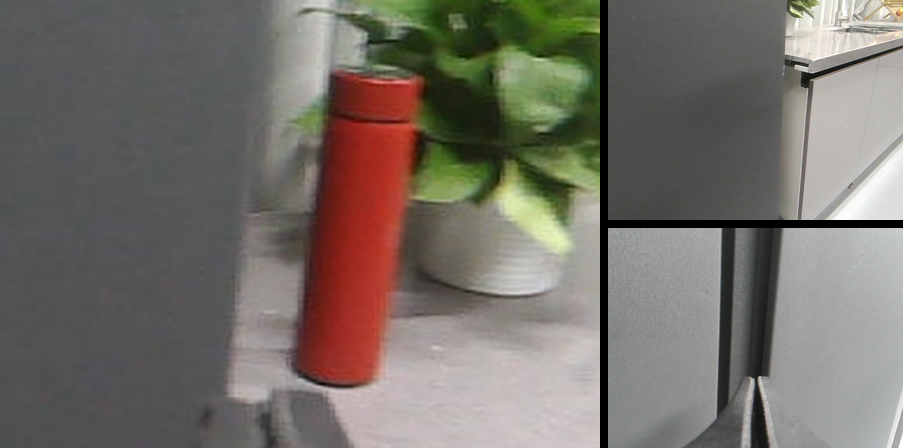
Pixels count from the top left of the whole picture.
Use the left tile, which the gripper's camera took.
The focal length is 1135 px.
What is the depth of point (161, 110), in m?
0.391
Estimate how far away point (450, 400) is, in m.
0.801
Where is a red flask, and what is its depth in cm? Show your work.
Location: (356, 228)
Edges: (335, 387), (379, 72)
Size in the image = sqrt((379 - 335)^2 + (387 - 72)^2) = 318 px
True size ≈ 22.7 cm
Depth = focal length * true size / size in the image = 1135 * 22.7 / 318 = 81.0 cm
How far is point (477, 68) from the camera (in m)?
0.905
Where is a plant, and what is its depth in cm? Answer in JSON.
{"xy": [516, 78], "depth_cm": 86.8}
